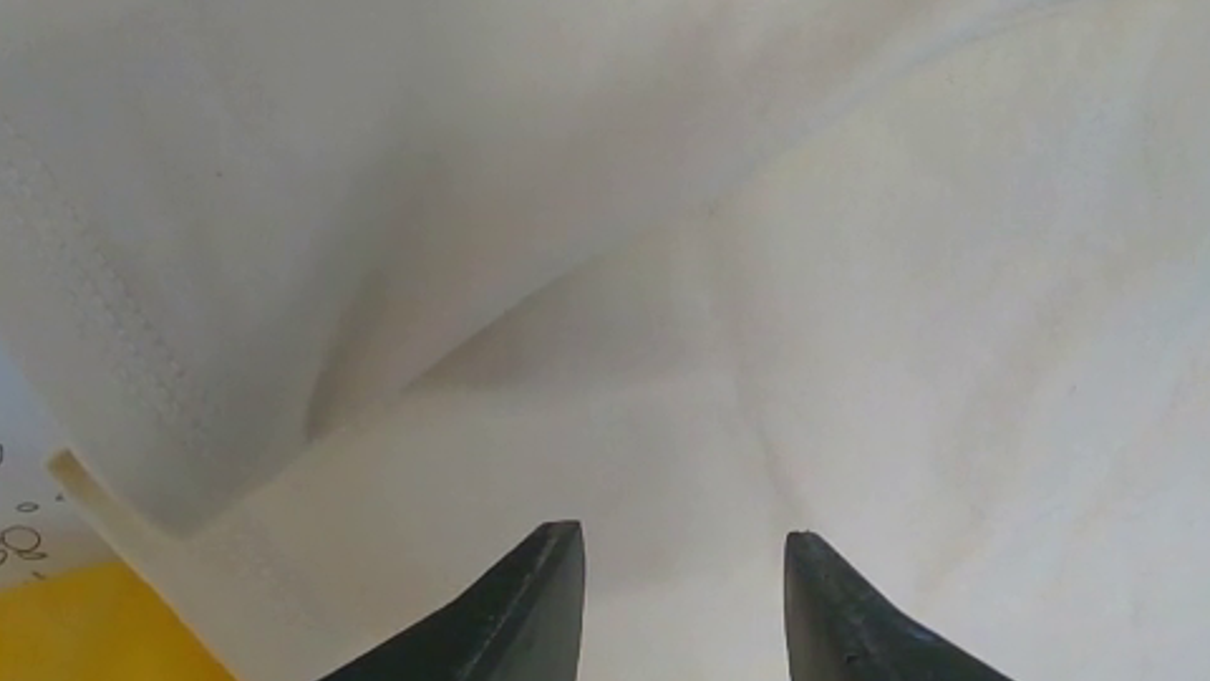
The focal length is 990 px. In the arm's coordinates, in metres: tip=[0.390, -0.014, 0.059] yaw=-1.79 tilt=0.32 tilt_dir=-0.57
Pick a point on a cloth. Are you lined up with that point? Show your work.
Cloth: pixel (991, 200)
Where the gripper would land: (658, 409)
Error right in the image ~ 0.057 m
Error up in the image ~ 0.039 m
Image right, in the arm's axes = (cos(yaw), sin(yaw)) = (cos(-1.79), sin(-1.79)) = (-0.217, -0.976)
Image up, in the arm's axes = (-sin(yaw), cos(yaw)) = (0.976, -0.217)
Move = error right * image right + error up * image up = 0.057 * (-0.217, -0.976) + 0.039 * (0.976, -0.217) = (0.026, -0.064) m
Target = tip + move = (0.390, -0.014) + (0.026, -0.064) = (0.416, -0.078) m
Length of the move = sqrt(0.026**2 + (-0.064)**2) = 0.069 m
Lined up (within 0.02 m)? 0.069 >= 0.02, so no
